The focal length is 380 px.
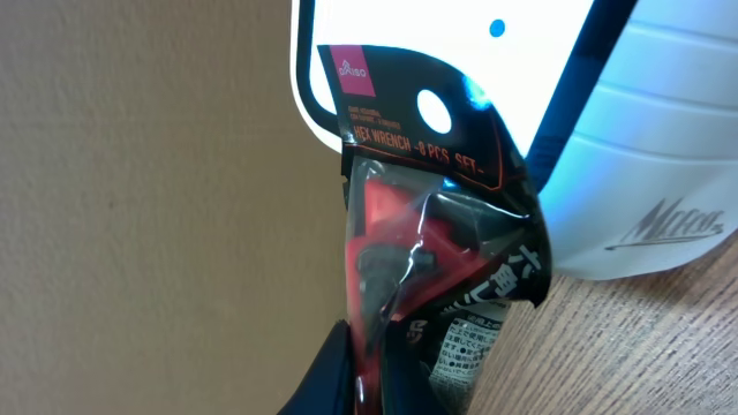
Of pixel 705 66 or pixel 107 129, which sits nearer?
pixel 705 66

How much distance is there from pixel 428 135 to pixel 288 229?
0.213 meters

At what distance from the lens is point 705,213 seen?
0.279 feet

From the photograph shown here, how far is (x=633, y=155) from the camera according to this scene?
7.2cm

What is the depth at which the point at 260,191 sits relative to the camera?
9.87 inches

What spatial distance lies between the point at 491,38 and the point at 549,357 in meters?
0.152

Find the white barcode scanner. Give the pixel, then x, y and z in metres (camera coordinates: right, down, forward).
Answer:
(650, 172), at (0.057, -0.007, 0.075)

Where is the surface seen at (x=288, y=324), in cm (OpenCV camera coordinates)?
(-7.4, 10.7, 34.4)

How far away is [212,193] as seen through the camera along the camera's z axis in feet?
0.769

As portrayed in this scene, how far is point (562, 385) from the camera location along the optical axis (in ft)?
0.558

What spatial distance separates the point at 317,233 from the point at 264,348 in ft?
0.443

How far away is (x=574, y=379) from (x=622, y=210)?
11.7cm

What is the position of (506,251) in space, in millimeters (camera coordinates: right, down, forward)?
(30, 9, 81)

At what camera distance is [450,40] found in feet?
0.290

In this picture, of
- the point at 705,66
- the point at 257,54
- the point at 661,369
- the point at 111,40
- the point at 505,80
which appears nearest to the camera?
the point at 705,66

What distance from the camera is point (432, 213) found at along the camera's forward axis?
0.285ft

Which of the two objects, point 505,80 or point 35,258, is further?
point 35,258

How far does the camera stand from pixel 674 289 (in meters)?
0.124
